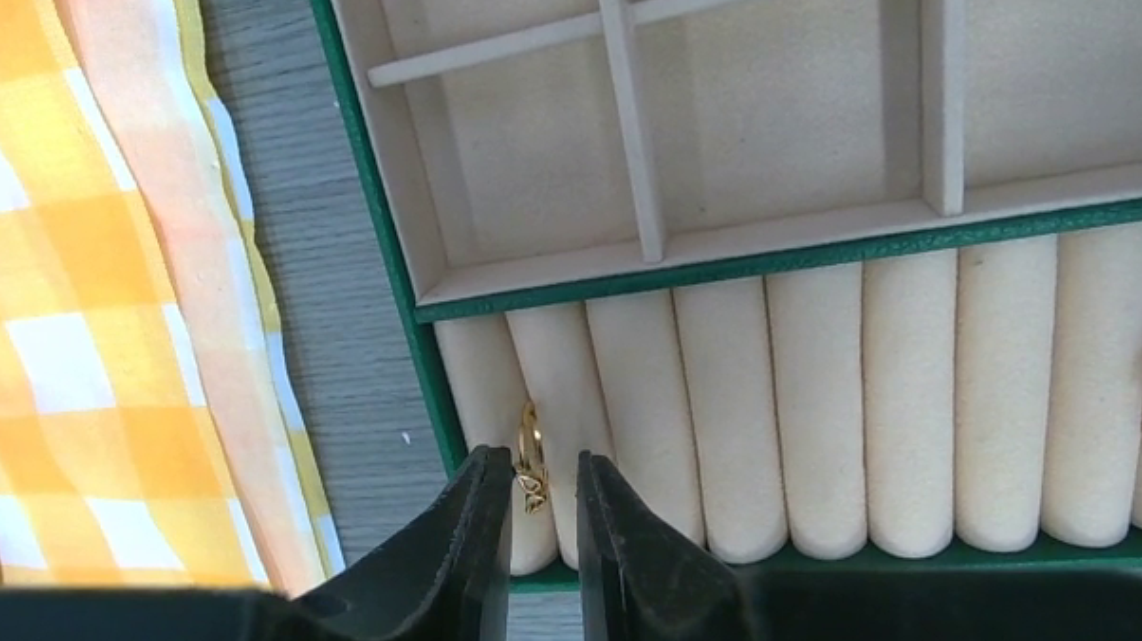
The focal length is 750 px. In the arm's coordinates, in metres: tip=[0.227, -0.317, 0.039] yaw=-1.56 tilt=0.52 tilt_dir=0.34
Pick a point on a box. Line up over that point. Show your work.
Box: pixel (583, 126)
Going straight down, the gripper lands at: (552, 444)
Offset right in the image ~ 0.005 m
Offset up in the image ~ 0.065 m
Image right, in the arm's axes = (cos(yaw), sin(yaw)) = (cos(-1.56), sin(-1.56)) = (0.011, -1.000)
Image up, in the arm's axes = (-sin(yaw), cos(yaw)) = (1.000, 0.011)
Move = offset right * image right + offset up * image up = 0.005 * (0.011, -1.000) + 0.065 * (1.000, 0.011) = (0.065, -0.004) m
Goal = tip + move = (0.227, -0.317) + (0.065, -0.004) = (0.292, -0.321) m
Length of the move = sqrt(0.065**2 + (-0.004)**2) = 0.065 m
Lined up to begin with (within 0.02 m)? 0.065 >= 0.02, so no
